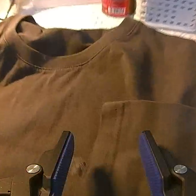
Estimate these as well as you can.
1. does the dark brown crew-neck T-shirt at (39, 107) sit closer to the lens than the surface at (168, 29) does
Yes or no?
Yes
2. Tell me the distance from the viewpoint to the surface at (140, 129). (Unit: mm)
139 mm
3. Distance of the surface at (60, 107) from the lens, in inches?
6.7 in
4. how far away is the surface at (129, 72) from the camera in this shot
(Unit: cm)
17.8 cm
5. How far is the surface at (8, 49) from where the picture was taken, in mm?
185 mm
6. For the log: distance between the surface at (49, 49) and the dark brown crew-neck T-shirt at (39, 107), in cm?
7.3 cm
